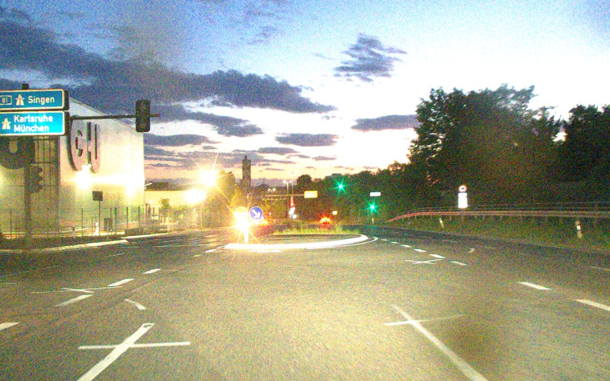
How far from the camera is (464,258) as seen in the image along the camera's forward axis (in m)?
21.6

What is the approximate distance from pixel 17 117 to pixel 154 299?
20554 mm

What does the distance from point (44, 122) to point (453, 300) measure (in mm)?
22561

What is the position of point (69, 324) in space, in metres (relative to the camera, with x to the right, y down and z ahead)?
(-3.19, 1.73, 8.94)

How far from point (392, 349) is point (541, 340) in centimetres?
197

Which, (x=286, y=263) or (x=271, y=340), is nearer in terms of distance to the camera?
(x=271, y=340)

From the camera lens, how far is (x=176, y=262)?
20.7 m

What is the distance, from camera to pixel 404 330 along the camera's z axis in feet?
28.7

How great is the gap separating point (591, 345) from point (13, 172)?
57.0 m

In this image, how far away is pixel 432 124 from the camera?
7163 cm

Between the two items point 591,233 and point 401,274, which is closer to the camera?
point 401,274

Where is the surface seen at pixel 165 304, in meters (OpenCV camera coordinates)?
(-2.30, 1.80, 10.84)

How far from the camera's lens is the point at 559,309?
34.4 feet

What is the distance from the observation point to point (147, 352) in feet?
23.6

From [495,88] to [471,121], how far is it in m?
5.19

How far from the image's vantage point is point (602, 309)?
34.8 ft

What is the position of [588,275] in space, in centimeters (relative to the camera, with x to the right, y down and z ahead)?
(694, 200, 1630)

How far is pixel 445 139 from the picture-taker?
215 ft

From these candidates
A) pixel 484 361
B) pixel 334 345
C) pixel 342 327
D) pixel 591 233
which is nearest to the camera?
pixel 484 361

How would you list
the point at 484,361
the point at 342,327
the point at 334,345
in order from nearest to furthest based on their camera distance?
1. the point at 484,361
2. the point at 334,345
3. the point at 342,327

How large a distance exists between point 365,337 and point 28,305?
6.26 metres

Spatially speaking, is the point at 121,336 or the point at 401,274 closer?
the point at 121,336

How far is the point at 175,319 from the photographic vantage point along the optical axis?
9.45 meters
